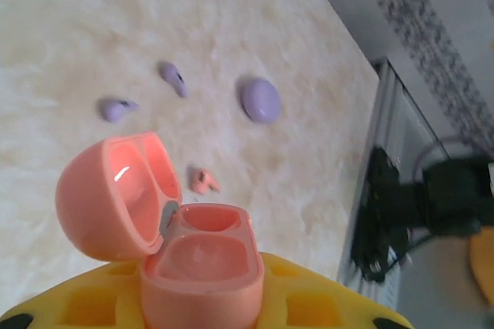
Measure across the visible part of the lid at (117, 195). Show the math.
Physical size ≈ 2.1 cm
Edge pixels: (97, 143), (141, 258)
Size in pixels = sqrt((141 - 97)^2 + (258 - 143)^2) = 123 px
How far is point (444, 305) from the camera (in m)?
0.61
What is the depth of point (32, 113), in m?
0.26
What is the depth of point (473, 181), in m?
0.42
